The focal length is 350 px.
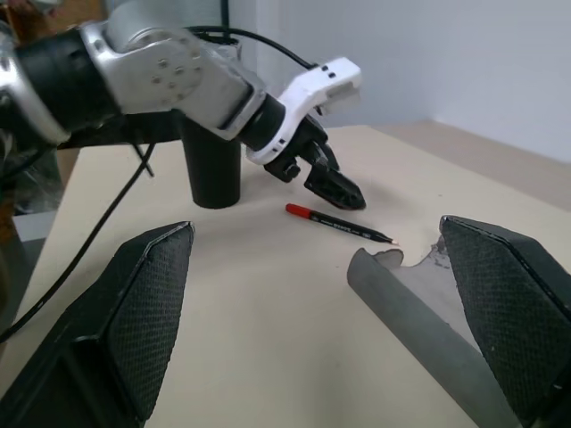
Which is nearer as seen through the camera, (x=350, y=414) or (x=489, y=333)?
(x=489, y=333)

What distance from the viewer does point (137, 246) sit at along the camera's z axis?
0.074 m

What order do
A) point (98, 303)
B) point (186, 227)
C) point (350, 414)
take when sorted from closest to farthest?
1. point (98, 303)
2. point (186, 227)
3. point (350, 414)

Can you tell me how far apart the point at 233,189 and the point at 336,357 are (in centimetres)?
24.2

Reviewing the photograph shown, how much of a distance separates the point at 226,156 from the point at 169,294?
0.321 metres

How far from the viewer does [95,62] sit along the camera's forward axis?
213 mm

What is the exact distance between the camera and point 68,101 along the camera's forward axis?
0.716ft

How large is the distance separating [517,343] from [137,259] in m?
0.076

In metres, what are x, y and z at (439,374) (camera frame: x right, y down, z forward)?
(0.097, 0.099, 0.214)

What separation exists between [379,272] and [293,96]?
17.3 centimetres

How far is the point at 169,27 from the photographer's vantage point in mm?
218

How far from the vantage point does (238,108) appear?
0.946 ft

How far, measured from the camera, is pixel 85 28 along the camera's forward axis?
0.709 feet

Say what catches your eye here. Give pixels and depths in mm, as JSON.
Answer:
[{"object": "marker", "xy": [339, 223], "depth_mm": 372}, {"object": "black cup", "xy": [214, 169], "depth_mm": 388}]

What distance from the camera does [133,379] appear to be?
0.063m

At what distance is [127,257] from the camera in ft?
0.231

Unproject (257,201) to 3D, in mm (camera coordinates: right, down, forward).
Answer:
(-29, -16, 432)

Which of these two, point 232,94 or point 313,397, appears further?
point 232,94
